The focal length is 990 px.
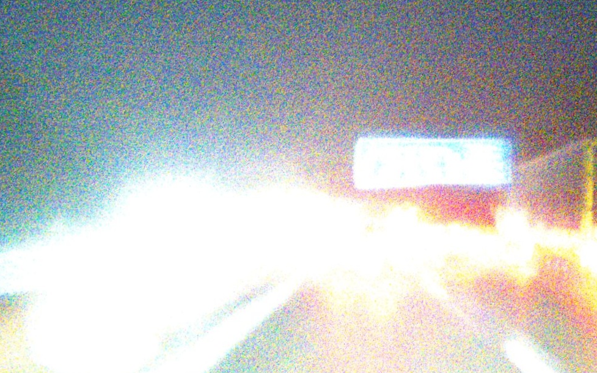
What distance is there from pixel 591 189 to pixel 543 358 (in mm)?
14756

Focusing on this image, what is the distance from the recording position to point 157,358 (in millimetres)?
11314

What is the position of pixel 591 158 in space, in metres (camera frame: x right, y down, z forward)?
(7.71, -0.72, 25.46)

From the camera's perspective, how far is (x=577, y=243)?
25.5 m

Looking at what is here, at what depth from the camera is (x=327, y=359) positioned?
11477 millimetres

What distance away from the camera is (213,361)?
11.8 m

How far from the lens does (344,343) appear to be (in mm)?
13212

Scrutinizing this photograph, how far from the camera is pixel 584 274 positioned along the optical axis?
25556mm

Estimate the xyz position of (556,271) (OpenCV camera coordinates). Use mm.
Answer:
(6835, 2128, 25563)

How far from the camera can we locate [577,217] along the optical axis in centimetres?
2551

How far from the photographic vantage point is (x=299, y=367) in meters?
10.9

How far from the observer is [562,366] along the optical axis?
35.3ft

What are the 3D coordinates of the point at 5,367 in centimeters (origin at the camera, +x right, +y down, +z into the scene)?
(-240, 143, 836)
